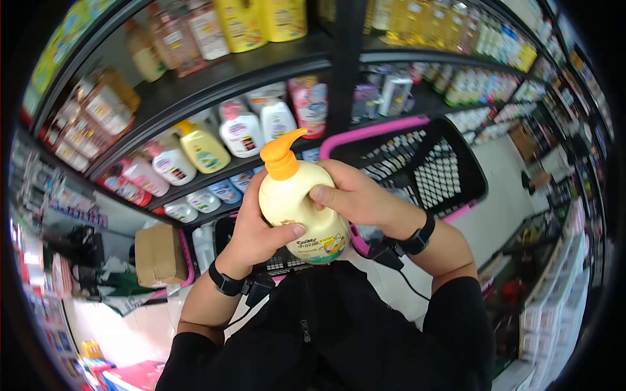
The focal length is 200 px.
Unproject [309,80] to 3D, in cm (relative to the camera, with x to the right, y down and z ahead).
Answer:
(-1.1, -30.0, 47.8)

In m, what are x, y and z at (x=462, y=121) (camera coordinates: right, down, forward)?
(0.944, -0.451, 0.955)

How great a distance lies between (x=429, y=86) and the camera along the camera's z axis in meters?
0.783

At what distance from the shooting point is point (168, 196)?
2.169 ft

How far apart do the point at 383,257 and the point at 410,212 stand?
7.8cm

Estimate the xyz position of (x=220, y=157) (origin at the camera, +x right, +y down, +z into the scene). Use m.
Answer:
(-0.311, -0.117, 0.616)

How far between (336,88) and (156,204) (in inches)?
32.10

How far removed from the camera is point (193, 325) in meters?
0.247

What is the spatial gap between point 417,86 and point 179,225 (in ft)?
4.698

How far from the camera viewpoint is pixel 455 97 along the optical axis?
698 millimetres

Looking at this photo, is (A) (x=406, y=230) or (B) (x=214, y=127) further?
(B) (x=214, y=127)

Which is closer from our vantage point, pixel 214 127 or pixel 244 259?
pixel 244 259

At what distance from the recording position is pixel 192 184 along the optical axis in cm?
67.6

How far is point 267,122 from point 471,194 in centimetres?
77.2

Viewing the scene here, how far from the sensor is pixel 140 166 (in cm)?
47.1

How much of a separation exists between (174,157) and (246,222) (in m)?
0.456

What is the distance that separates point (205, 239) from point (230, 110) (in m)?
0.753

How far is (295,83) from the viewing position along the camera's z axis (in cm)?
53.3

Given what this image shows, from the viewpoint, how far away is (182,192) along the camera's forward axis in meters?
0.686

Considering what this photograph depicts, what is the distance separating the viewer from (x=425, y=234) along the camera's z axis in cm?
25.7
